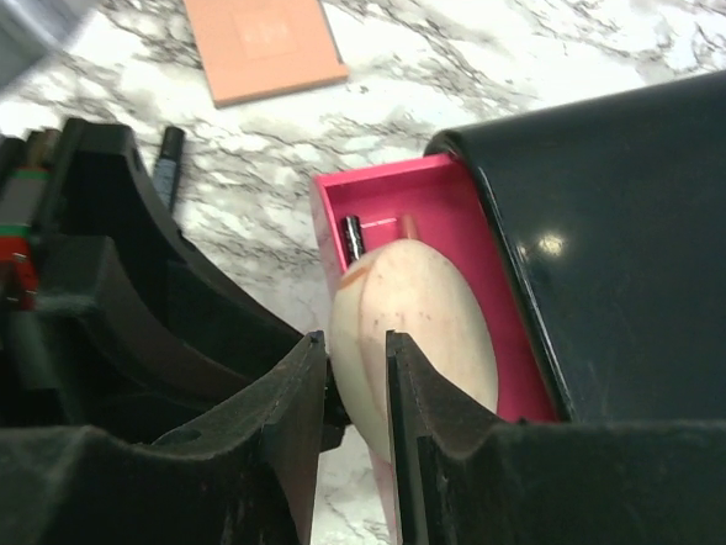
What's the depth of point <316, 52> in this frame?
15.0 inches.

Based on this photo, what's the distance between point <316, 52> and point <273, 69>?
1.5 inches.

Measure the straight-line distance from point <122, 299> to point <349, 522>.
10.9 inches.

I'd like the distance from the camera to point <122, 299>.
4.2 inches.

